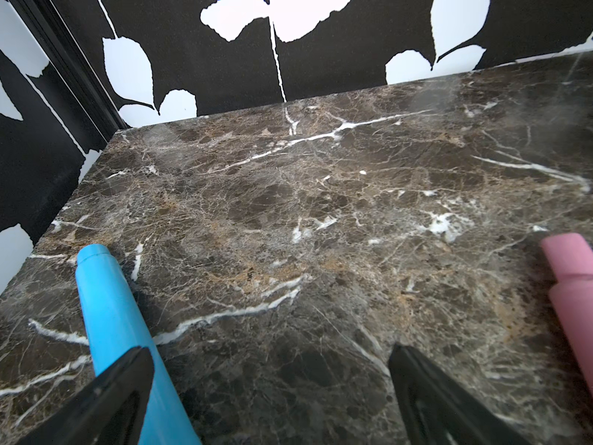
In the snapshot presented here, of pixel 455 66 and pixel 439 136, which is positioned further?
pixel 455 66

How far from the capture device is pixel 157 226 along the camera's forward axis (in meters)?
0.242

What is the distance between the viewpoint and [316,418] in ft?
0.470

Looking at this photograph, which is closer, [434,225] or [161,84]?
[434,225]

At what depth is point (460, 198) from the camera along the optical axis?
231mm

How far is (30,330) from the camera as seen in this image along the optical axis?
18.3 cm

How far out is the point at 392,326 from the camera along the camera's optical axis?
17.1 cm

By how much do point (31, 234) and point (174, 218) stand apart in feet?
0.625

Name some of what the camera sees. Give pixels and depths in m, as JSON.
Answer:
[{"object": "blue plastic stick", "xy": [113, 307], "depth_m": 0.158}]

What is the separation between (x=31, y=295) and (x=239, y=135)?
0.886ft

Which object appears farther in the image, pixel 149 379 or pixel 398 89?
pixel 398 89

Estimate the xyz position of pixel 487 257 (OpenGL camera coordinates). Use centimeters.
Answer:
(13.6, -2.3, -19.6)

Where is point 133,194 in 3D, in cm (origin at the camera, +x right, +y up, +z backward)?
(-19.5, 3.2, -27.7)

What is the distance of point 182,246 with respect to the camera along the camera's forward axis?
224 mm

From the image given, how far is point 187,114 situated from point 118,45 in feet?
0.405

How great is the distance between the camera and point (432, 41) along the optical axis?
1.224 ft

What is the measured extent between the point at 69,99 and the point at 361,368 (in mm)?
481

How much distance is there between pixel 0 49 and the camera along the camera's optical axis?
0.244 m
